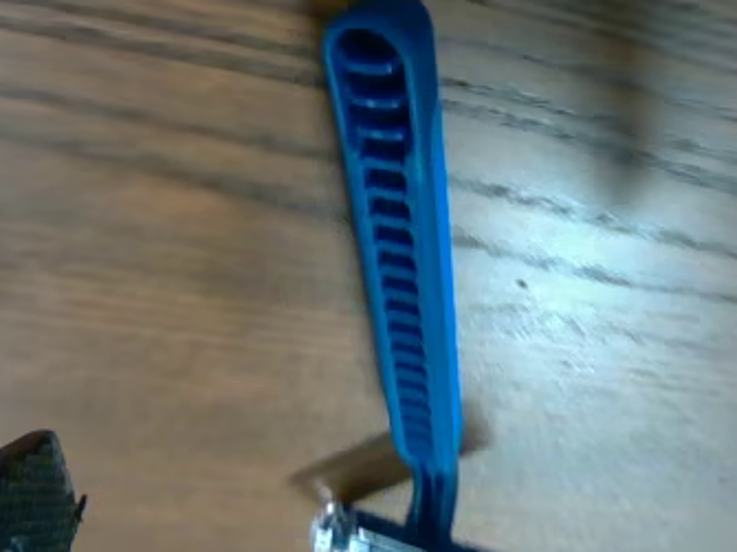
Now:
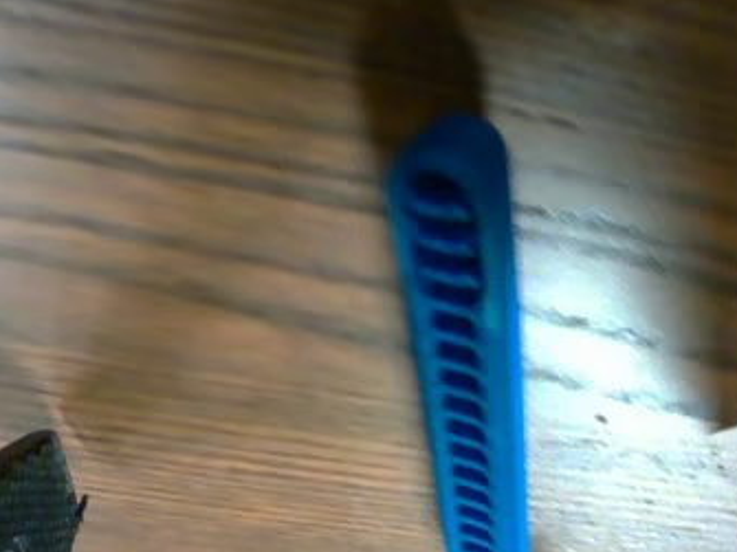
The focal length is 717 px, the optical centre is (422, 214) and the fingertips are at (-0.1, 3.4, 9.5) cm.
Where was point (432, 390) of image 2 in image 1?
[368, 246]
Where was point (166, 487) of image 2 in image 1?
[129, 361]
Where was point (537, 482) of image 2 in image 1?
[467, 348]
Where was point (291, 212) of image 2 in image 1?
[240, 85]
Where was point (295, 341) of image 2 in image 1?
[246, 213]
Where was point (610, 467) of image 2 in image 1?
[532, 331]
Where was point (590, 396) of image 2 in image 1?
[512, 263]
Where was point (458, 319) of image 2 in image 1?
[391, 175]
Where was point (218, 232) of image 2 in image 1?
[175, 105]
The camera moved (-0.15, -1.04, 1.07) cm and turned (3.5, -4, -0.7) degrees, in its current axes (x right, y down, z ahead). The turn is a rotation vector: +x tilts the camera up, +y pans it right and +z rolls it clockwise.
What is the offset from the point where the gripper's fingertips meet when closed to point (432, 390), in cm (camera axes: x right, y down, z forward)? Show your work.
Same point in image 1: (368, 246)
Lens distortion: small
Corrected for the turn = (368, 246) rotated by (-3.5, 4, 0.7) degrees = (417, 290)
Parallax in y = 290 - 390 = -100 px
Pixels from centre = 290 - 214 = 76 px
Depth = (focal length * move down - pixels from centre * move ahead) / parallax = (717 * (-1.04) - 76 * 1.07) / (-100) = (-745.68 - 81.32) / (-100) = -827 / (-100) = 8.3 cm
Right of the camera = (x - centre x) * depth / focal length = (432 - 422) * 8.3 / 717 = 0.1 cm
Down from the camera = (y - centre y) * depth / focal length = (390 - 214) * 8.3 / 717 = 2.0 cm
From the fingertips = (right, down, depth) - fingertips = (0.1, 2.0, 8.3) - (-0.1, 3.4, 9.5) = (0.2, -1.4, -1.2) cm
If I closed now, would that point be between the fingertips? maybe
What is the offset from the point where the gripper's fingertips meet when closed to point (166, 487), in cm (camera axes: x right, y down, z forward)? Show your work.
Same point in image 1: (129, 361)
Lens distortion: small
Corrected for the turn = (129, 361) rotated by (-3.5, 4, 0.7) degrees = (180, 400)
Parallax in y = 400 - 487 = -87 px
Pixels from centre = 400 - 214 = 186 px
Depth = (focal length * move down - pixels from centre * move ahead) / parallax = (717 * (-1.04) - 186 * 1.07) / (-87) = (-745.68 - 199.02) / (-87) = -944.7 / (-87) = 10.9 cm
Right of the camera = (x - centre x) * depth / focal length = (166 - 422) * 10.9 / 717 = -3.9 cm
Down from the camera = (y - centre y) * depth / focal length = (487 - 214) * 10.9 / 717 = 4.2 cm
From the fingertips = (right, down, depth) - fingertips = (-3.9, 4.2, 10.9) - (-0.1, 3.4, 9.5) = (-3.8, 0.8, 1.4) cm
If I closed now, would that point be between the fingertips? maybe
